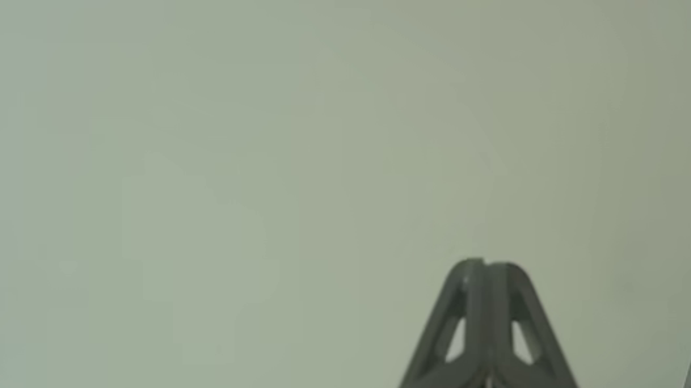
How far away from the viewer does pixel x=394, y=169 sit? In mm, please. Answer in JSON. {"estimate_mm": 737}
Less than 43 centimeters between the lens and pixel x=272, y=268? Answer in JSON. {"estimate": false}
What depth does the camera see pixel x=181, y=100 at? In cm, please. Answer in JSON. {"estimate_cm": 71.2}
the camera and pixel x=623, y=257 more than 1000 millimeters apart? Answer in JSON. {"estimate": false}
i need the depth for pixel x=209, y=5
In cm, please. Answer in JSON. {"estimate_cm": 66.6}
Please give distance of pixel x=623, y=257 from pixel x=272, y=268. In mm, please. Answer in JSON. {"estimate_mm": 441}
